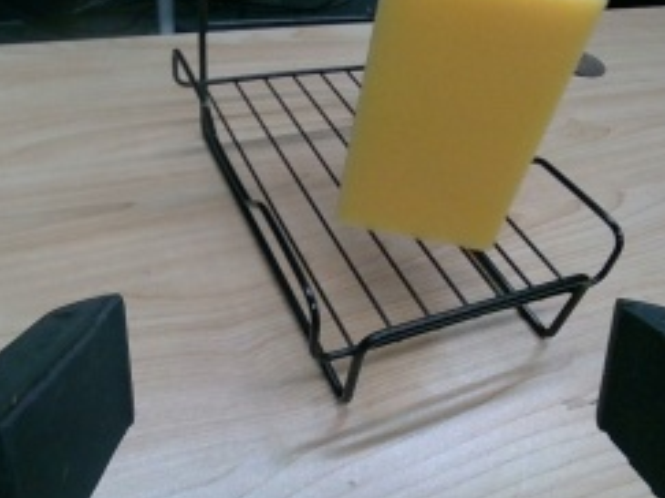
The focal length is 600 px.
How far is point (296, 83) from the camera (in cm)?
39.1
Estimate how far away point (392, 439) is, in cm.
23.3
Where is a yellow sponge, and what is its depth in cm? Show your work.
Pixel: (466, 97)
Opposite edges: (366, 74), (553, 112)
Span in the image = √((553 − 366)² + (112 − 74)²) = 191 px
Physical span ≈ 6.7 cm
Distance from the camera = focal length × physical span / span in the image = 600 × 6.7 / 191 = 21.0 cm
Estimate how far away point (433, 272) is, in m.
0.30
